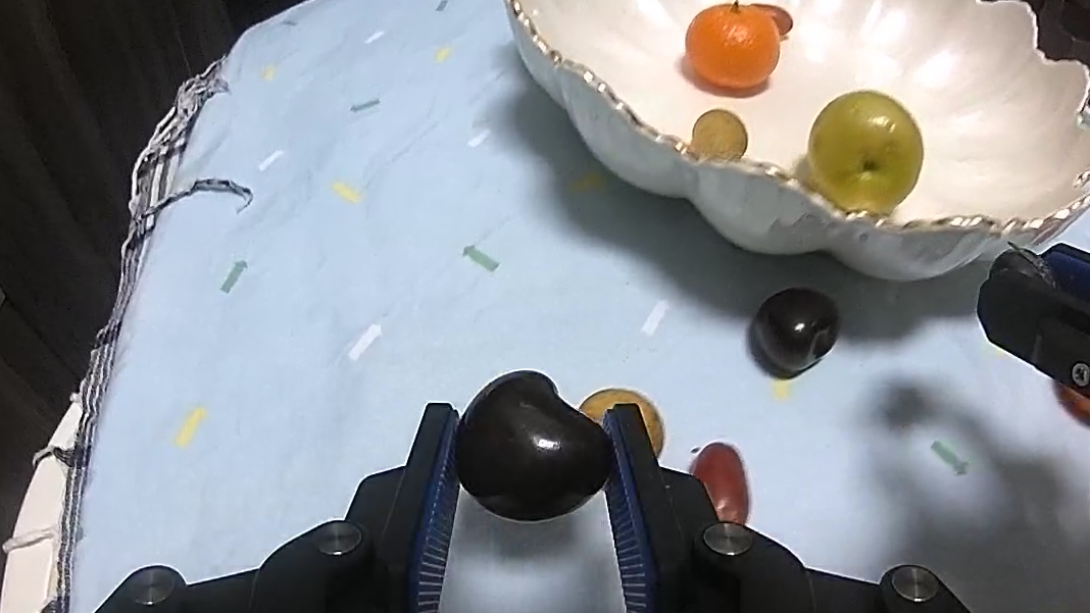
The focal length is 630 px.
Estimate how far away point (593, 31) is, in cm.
28.8
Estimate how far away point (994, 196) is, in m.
0.217
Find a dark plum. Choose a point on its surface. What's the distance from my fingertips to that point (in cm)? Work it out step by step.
Where the fingertips would meet: at (528, 426), depth ≈ 13.1 cm
Dark plum: at (532, 462), depth ≈ 10.3 cm
Ahead = object depth - fingertip depth = 10.3 - 13.1 = -2.8 cm
Right of the fingertips ≈ 0.1 cm
Down from the fingertips ≈ -0.1 cm
Total distance = sqrt(ahead^2 + right^2 + down^2) = sqrt((-2.8)^2 + 0.1^2 + (-0.1)^2) = 2.8 cm
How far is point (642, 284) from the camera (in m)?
0.215
